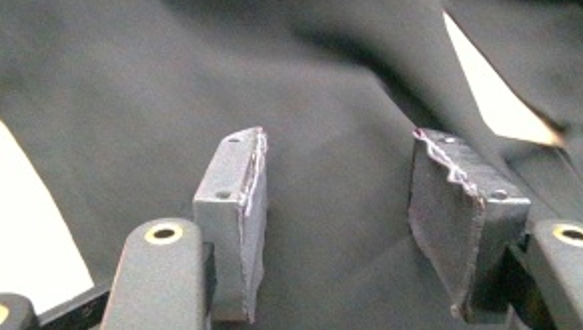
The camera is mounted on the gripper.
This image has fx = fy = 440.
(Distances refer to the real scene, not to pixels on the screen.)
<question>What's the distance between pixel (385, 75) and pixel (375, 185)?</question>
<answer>5.5 centimetres.</answer>
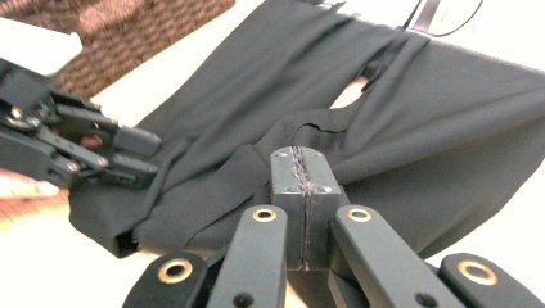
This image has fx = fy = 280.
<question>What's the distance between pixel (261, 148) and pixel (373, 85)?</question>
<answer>15.6 centimetres.</answer>
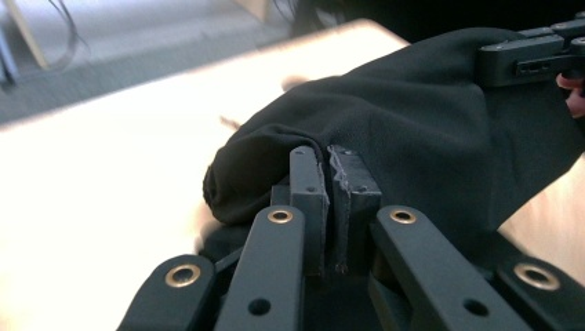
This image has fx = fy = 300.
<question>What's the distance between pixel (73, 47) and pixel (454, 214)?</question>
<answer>159.6 centimetres.</answer>
